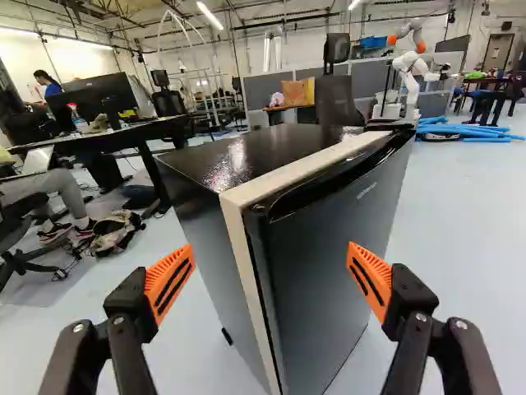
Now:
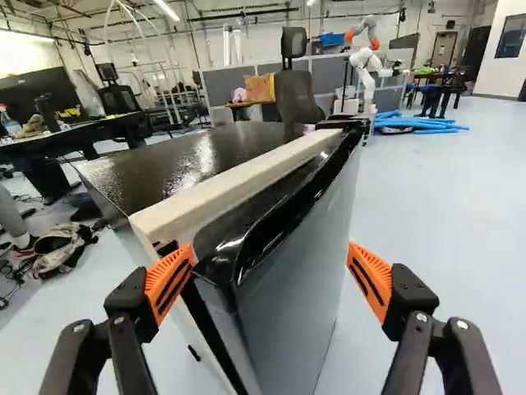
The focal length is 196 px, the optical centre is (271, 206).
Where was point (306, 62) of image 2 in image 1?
[346, 67]
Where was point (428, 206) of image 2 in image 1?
[475, 220]
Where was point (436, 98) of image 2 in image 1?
[488, 104]
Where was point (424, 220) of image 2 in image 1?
[469, 234]
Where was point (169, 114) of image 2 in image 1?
[209, 118]
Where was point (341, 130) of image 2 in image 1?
[390, 132]
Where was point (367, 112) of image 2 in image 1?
[409, 117]
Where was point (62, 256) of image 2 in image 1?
[116, 238]
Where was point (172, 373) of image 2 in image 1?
[206, 352]
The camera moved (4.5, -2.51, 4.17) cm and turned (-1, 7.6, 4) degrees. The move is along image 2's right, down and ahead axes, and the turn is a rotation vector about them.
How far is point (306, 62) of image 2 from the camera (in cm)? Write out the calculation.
In image 1: (346, 67)
Lens distortion: small
With the camera's turn undone = (346, 67) rotated by (1, -7.6, -4) degrees = (309, 63)
Shift in x = 309 − 306 = 3 px, too small to triangulate
Depth by eye ≈ 311.0 cm
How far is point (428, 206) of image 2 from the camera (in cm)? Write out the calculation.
In image 1: (475, 220)
Lens distortion: small
With the camera's turn undone = (475, 220) rotated by (1, -7.6, -4) degrees = (427, 203)
Shift in y = 203 − 206 = -3 px, too small to triangulate
Depth by eye ≈ 149.8 cm
